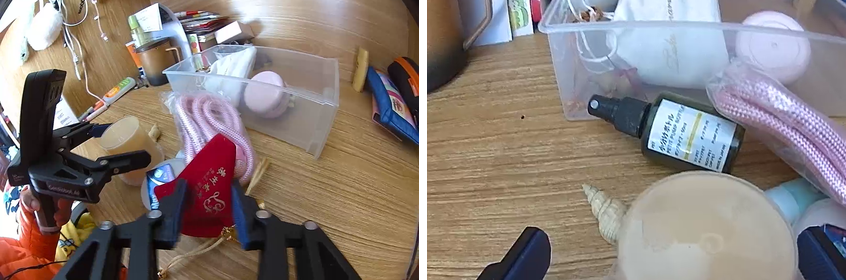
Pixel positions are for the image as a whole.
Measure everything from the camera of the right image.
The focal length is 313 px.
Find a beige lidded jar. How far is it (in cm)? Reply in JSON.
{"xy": [704, 272], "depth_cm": 7.9}
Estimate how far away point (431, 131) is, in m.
0.186
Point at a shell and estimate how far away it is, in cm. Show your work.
Position in the image: (606, 211)
Endpoints: (594, 217), (624, 204)
Apparent span = sqrt((624 - 594)^2 + (217 - 204)^2) = 33 px
Actual span: about 1.7 cm
Distance from the camera = focal length * actual span / apparent span = 313 * 1.7 / 33 = 16.1 cm
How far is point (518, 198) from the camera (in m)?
0.161
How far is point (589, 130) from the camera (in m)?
0.204
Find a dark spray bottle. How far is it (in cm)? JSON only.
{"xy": [688, 140], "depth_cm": 16.5}
